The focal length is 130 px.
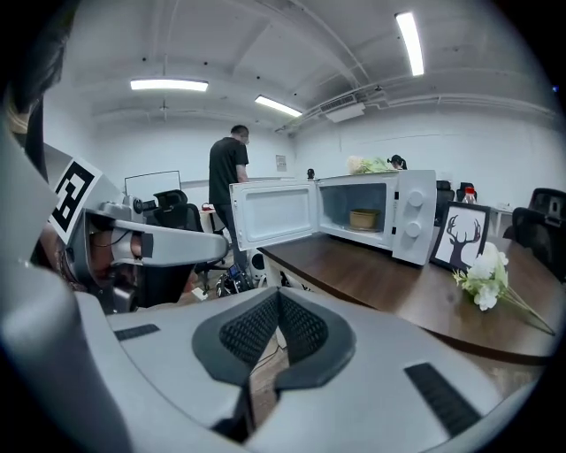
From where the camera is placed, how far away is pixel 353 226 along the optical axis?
530mm

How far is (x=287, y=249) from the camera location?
49.6 centimetres

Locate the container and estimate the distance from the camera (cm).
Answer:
(363, 218), 48.4 cm

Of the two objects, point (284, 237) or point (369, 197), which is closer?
point (284, 237)

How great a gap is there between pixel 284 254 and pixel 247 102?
3660 mm

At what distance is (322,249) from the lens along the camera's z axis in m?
0.469

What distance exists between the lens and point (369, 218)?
474 millimetres

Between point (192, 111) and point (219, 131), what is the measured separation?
85.0 cm

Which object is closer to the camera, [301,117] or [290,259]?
[290,259]

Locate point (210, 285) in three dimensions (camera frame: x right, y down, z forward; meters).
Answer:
(-0.867, 0.740, 1.398)

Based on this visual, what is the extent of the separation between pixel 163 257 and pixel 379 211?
0.691m

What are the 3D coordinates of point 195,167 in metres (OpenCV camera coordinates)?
(-2.047, -1.314, 2.699)

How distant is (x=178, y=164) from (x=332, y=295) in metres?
3.641

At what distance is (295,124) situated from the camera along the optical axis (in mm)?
3422

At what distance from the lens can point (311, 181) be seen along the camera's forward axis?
1.802 feet

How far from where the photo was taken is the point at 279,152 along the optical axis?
161.49 inches

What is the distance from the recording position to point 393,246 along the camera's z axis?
0.324 m

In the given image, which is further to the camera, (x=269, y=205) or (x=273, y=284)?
(x=273, y=284)
